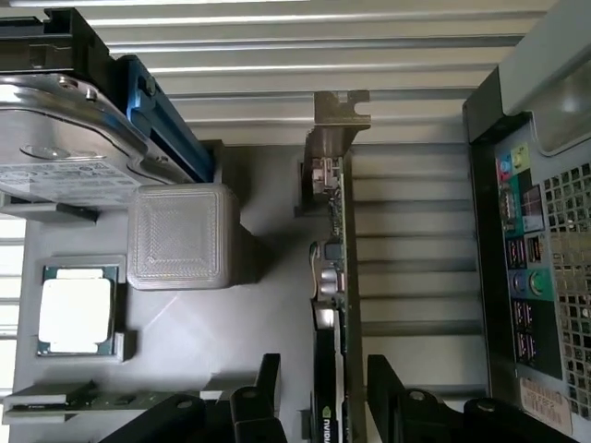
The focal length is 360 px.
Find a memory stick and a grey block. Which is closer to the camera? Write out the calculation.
Memory stick: pixel (84, 401), depth ≈ 20.9 cm
Grey block: pixel (180, 236), depth ≈ 9.5 cm
Compare the depths: 9.5 < 20.9
Closer to the camera: grey block
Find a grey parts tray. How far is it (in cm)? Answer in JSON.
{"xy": [230, 341], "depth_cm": 22.8}
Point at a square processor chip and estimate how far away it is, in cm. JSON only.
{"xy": [77, 312], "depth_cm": 21.7}
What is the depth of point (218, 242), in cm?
9.5
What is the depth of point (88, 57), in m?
0.098
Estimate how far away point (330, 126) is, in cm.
12.2
